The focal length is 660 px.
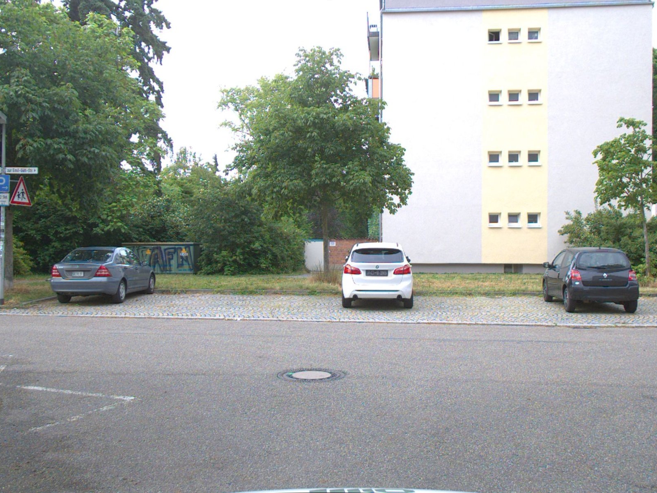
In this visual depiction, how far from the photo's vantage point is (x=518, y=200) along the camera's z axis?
31285 mm

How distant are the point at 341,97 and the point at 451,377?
15.9m

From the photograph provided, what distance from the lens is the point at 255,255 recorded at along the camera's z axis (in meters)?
29.7

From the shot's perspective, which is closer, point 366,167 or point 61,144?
point 61,144

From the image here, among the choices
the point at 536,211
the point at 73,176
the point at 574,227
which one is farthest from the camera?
the point at 536,211

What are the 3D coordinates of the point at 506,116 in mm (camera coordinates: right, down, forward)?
(8401, -5836, 31339)

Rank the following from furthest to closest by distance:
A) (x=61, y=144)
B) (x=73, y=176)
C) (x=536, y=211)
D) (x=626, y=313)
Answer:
(x=536, y=211) > (x=73, y=176) > (x=61, y=144) > (x=626, y=313)

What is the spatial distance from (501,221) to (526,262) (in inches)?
85.7

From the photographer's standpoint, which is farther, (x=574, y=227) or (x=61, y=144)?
(x=574, y=227)

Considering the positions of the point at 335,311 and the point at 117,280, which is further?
the point at 117,280

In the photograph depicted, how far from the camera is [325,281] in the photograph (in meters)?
21.9

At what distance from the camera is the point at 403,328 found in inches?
478

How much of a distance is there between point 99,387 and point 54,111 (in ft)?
46.2

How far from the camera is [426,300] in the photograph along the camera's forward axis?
59.6ft

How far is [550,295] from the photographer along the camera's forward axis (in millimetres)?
18132

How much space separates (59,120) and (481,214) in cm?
2010

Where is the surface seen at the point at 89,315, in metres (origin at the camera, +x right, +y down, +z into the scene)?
(-5.45, 1.50, 15.09)

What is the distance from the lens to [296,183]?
20.0 meters

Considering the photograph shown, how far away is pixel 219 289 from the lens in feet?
67.0

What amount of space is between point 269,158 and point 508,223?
48.8 ft

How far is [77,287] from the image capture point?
1664 centimetres

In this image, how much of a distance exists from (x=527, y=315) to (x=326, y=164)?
8.28m

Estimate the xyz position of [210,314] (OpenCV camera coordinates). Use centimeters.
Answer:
(-268, 148, 1508)
